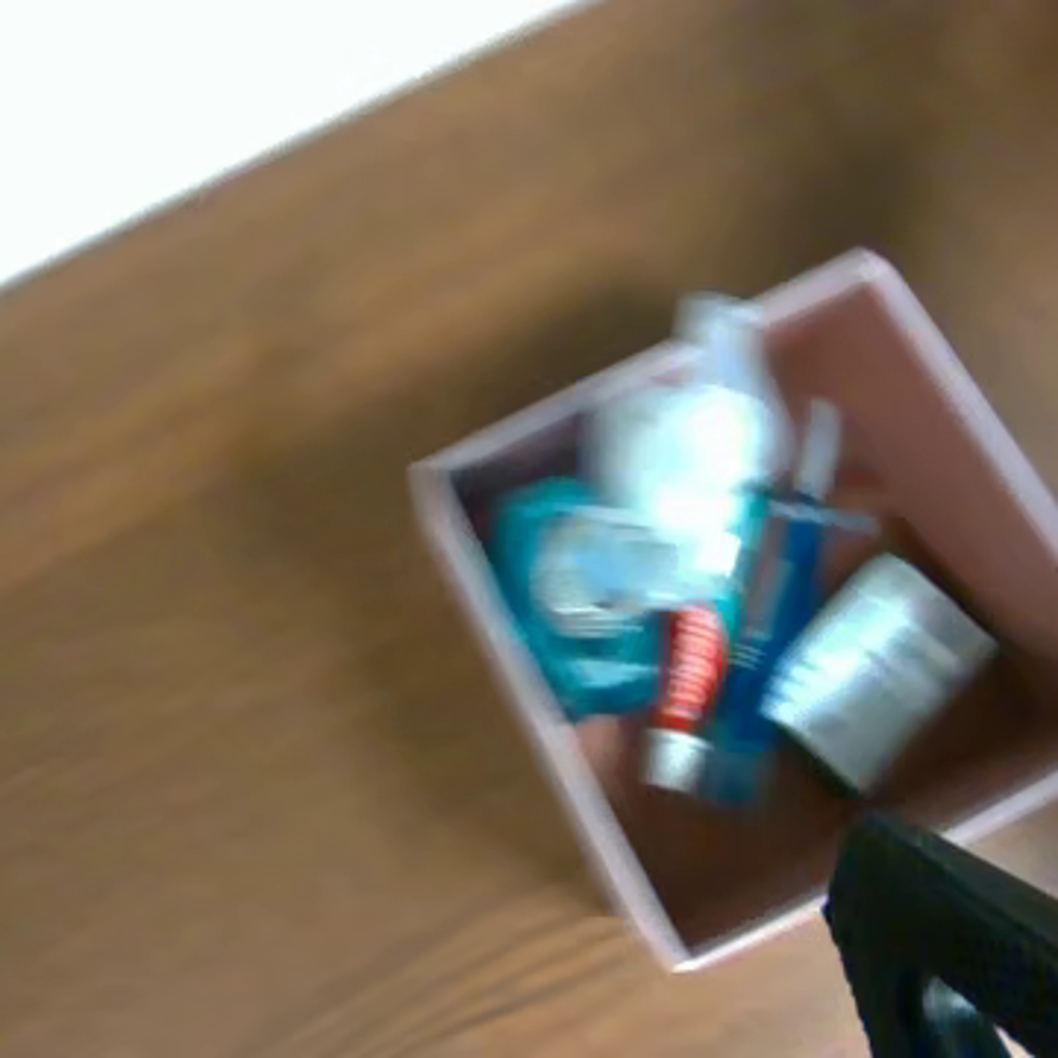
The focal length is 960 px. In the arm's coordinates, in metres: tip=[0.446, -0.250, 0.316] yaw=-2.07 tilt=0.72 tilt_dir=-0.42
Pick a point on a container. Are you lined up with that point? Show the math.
Container: pixel (1050, 601)
Where the gripper would land if lowered vertically: (436, 804)
Offset right in the image ≈ 0.227 m
Offset up in the image ≈ 0.074 m
Image right, in the arm's axes = (cos(yaw), sin(yaw)) = (cos(-2.07), sin(-2.07)) = (-0.479, -0.878)
Image up, in the arm's axes = (-sin(yaw), cos(yaw)) = (0.878, -0.479)
Move = offset right · image right + offset up · image up = 0.227 · (-0.479, -0.878) + 0.074 · (0.878, -0.479) = (-0.044, -0.235) m
Goal = tip + move = (0.446, -0.250) + (-0.044, -0.235) = (0.402, -0.485) m
Length of the move = √((-0.044)² + (-0.235)²) = 0.239 m
Lined up (within 0.02 m)? 0.239 ≥ 0.02, so no
